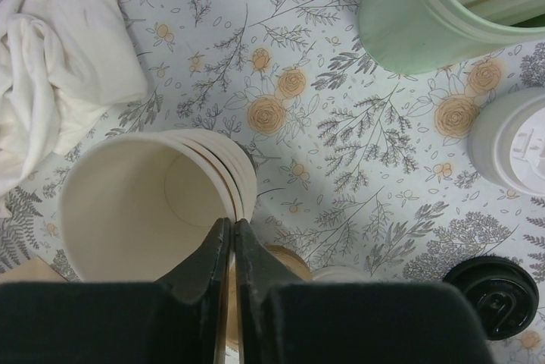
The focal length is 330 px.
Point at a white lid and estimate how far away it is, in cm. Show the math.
Pixel: (531, 148)
Edge pixels: (531, 116), (531, 189)
Span in the image = 189 - 116 = 73 px
True span ≈ 6.0 cm
Depth = focal length × true span / span in the image = 330 × 6.0 / 73 = 27.1 cm
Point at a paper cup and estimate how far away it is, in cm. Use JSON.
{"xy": [145, 199], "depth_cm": 21.6}
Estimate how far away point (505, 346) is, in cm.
34.6
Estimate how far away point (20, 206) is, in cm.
40.9
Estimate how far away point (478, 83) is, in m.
0.30
